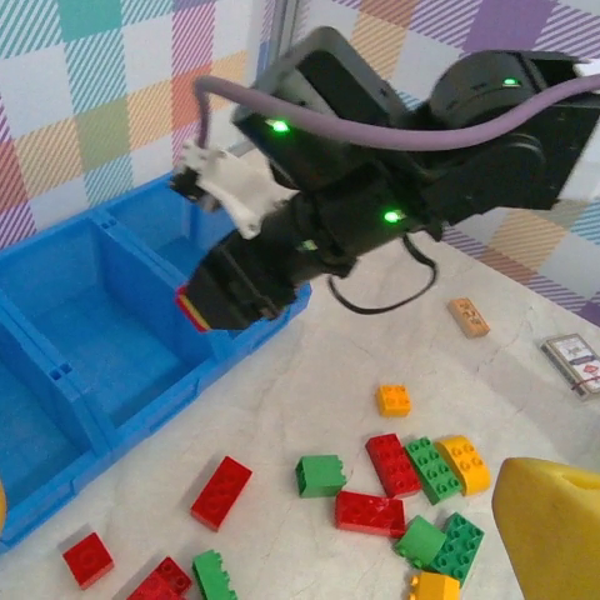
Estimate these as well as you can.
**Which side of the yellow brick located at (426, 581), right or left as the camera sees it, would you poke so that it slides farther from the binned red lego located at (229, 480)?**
Left

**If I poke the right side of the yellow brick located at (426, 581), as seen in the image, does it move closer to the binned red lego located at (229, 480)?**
Yes

